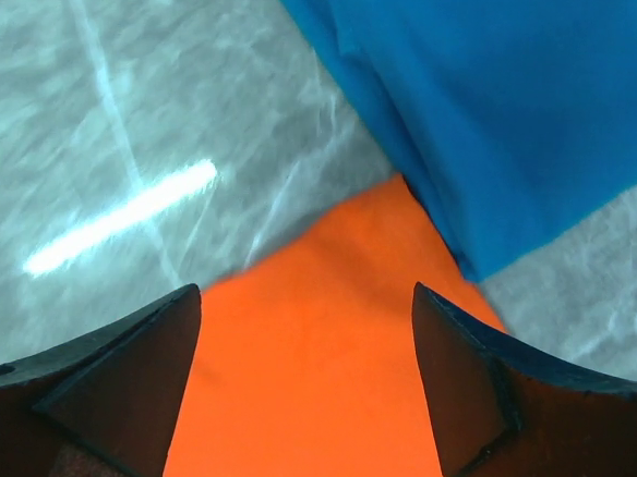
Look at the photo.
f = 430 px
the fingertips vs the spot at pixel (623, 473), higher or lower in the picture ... Higher.
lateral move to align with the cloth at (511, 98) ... Right 0.084 m.
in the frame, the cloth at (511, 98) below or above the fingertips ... Above.
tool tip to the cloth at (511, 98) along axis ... 0.078 m.
